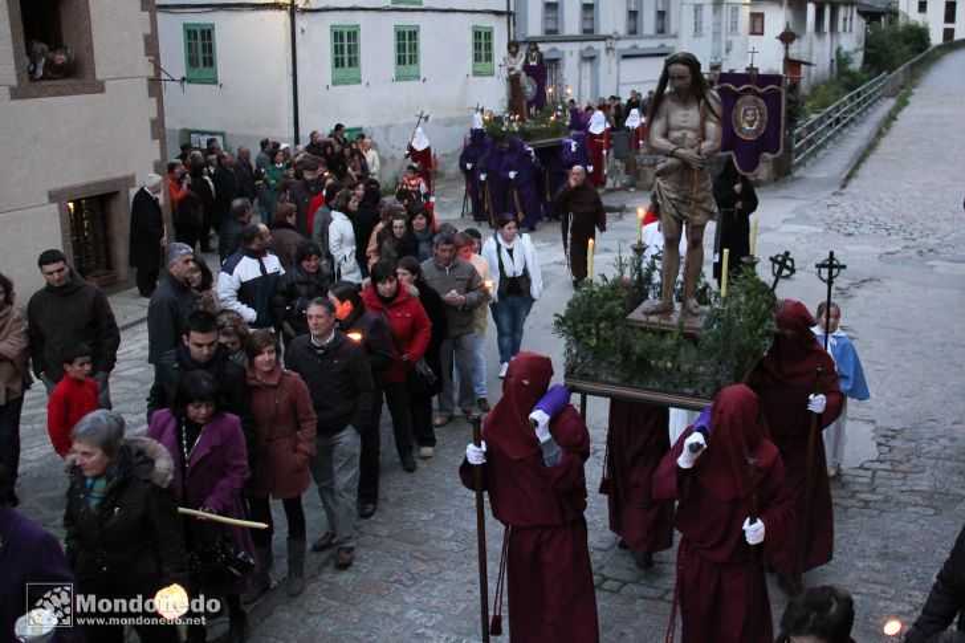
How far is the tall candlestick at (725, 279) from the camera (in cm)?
733.2
